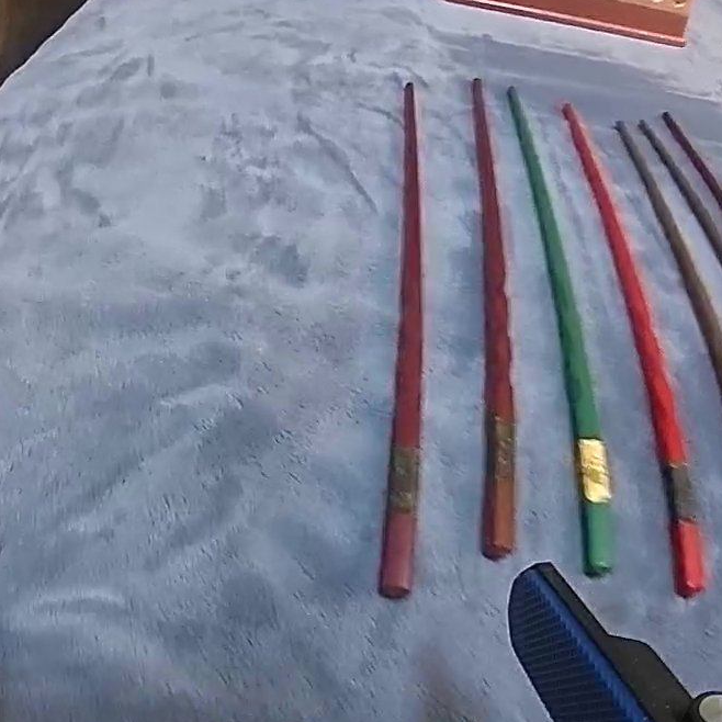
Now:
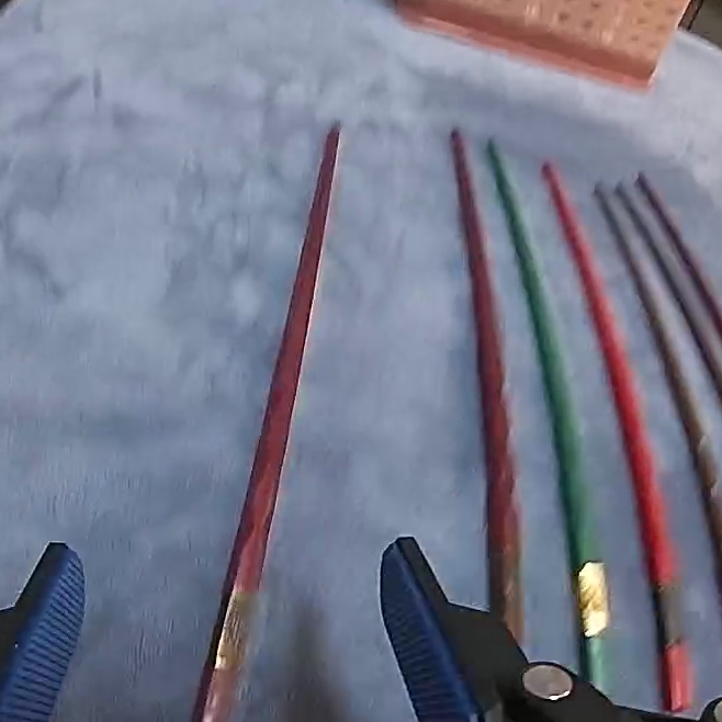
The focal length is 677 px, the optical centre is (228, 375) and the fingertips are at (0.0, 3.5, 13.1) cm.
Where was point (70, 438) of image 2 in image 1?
[107, 327]
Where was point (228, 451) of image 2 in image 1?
[242, 335]
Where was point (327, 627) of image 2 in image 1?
[330, 481]
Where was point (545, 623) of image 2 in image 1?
[542, 490]
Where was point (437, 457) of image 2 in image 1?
[438, 342]
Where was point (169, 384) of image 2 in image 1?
[194, 284]
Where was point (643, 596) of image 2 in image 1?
[654, 477]
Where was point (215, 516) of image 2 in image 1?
[229, 385]
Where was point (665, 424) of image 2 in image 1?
[680, 322]
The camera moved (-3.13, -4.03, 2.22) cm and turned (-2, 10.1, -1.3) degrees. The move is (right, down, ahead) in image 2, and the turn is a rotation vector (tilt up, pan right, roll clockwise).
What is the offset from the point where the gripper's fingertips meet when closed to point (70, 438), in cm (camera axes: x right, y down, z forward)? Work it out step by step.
Match in image 1: (107, 327)
Lens distortion: small
Without the rotation = (107, 327) rotated by (2, -10.1, 1.3) degrees = (-21, 296)
Shift in y = 296 - 438 = -142 px
Pixels from centre = 296 - 375 = -79 px
Depth = (focal length * move down - pixels from centre * move ahead) / shift = (677 * (-4.03) - (-79) * 2.22) / (-142) = (-2728.31 - (-175.38)) / (-142) = -2552.93 / (-142) = 18.0 cm
Right of the camera = (x - centre x) * depth / focal length = (70 - 228) * 18.0 / 677 = -4.2 cm
Down from the camera = (y - centre y) * depth / focal length = (438 - 375) * 18.0 / 677 = 1.7 cm
From the fingertips = (right, down, depth) - fingertips = (-4.2, 1.7, 18.0) - (0.0, 3.5, 13.1) = (-4.2, -1.8, 4.9) cm
Between the fingers? no
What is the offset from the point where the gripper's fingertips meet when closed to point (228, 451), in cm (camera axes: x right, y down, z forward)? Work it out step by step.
Match in image 1: (242, 335)
Lens distortion: small
Without the rotation = (242, 335) rotated by (2, -10.1, 1.3) degrees = (123, 310)
Shift in y = 310 - 451 = -141 px
Pixels from centre = 310 - 375 = -65 px
Depth = (focal length * move down - pixels from centre * move ahead) / shift = (677 * (-4.03) - (-65) * 2.22) / (-141) = (-2728.31 - (-144.3)) / (-141) = -2584.01 / (-141) = 18.3 cm
Right of the camera = (x - centre x) * depth / focal length = (228 - 228) * 18.3 / 677 = 0.0 cm
Down from the camera = (y - centre y) * depth / focal length = (451 - 375) * 18.3 / 677 = 2.1 cm
From the fingertips = (right, down, depth) - fingertips = (0.0, 2.1, 18.3) - (0.0, 3.5, 13.1) = (0.0, -1.4, 5.2) cm
Between the fingers? no
